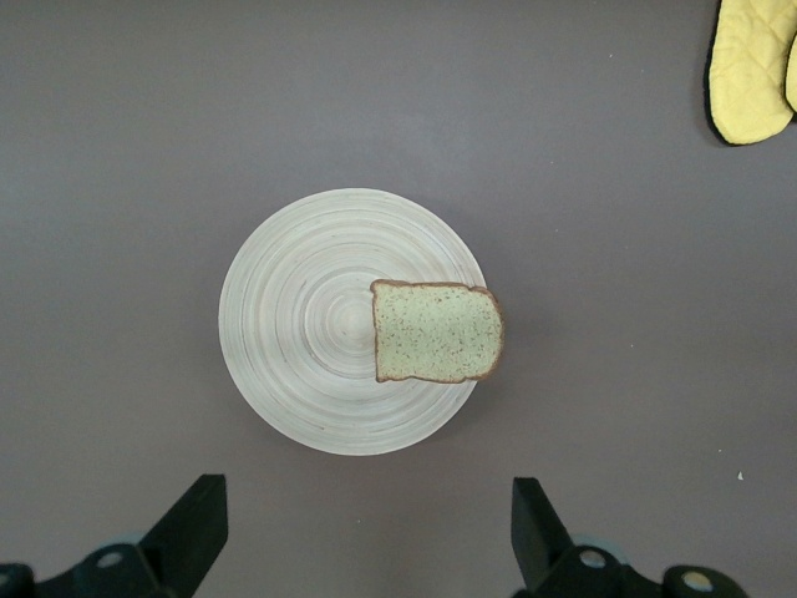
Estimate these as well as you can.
Prompt: Swiping the bread at [438, 329] toward the gripper: right or left, from the camera's view?
Response: Left

Prompt: If the wrist camera were remounted upside down, on which side of the bread at [438, 329] would the gripper show up in its photos, left or right?
Response: Right

